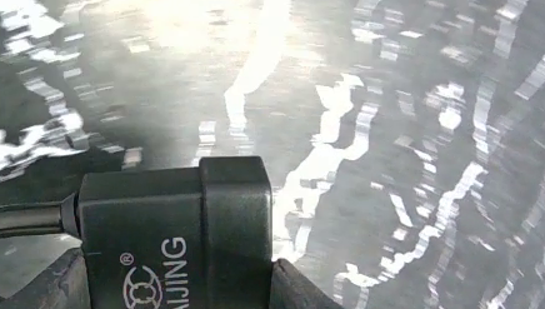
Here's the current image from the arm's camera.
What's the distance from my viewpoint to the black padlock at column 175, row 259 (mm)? 134 mm
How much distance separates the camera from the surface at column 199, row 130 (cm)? 20.7 cm
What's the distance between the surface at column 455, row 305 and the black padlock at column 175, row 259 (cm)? 19.1 cm
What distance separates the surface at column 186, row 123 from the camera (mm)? 204 mm
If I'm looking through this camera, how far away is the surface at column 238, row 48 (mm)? 207 mm
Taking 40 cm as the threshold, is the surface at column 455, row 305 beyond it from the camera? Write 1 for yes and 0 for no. 0
